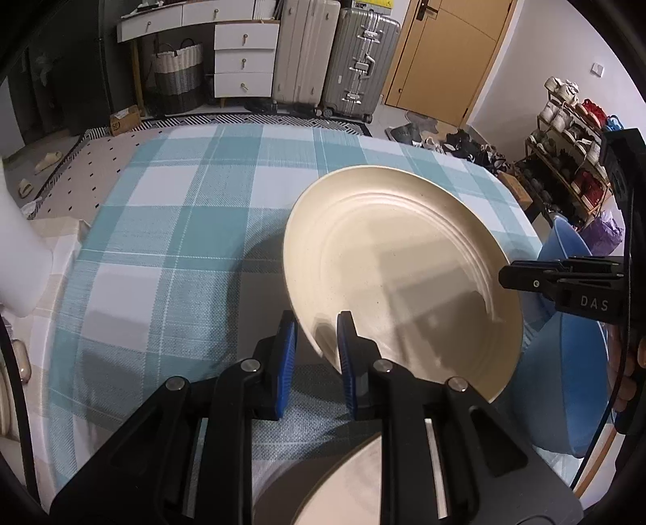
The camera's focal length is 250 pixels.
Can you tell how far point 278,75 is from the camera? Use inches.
51.6 in

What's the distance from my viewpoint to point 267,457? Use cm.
13.8 cm

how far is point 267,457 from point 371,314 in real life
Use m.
0.141 m

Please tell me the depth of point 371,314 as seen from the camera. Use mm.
166 mm

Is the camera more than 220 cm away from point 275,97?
Nope

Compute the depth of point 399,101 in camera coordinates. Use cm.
194.8 cm

